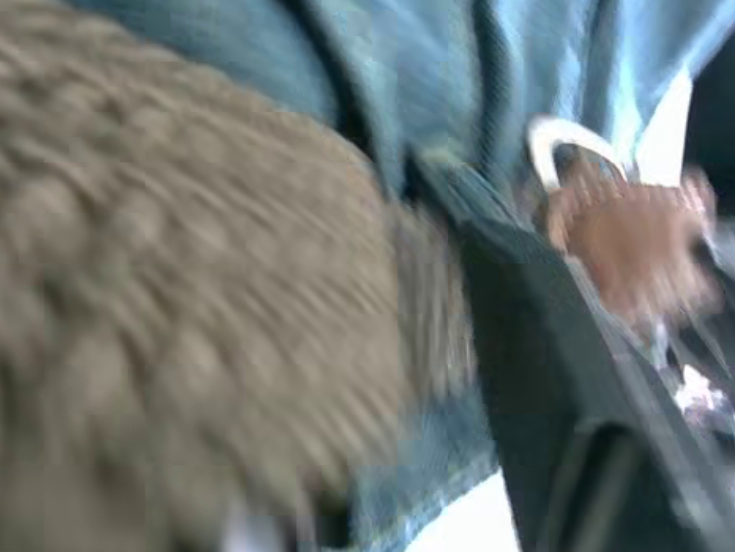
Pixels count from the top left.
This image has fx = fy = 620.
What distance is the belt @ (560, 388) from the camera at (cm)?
7.1 centimeters
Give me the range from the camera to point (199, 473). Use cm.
7.8 centimeters
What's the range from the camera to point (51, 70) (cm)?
8.1 centimeters
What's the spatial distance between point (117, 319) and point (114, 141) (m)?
0.025 meters
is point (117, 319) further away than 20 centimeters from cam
no
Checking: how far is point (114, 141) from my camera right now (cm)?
8.2 centimeters
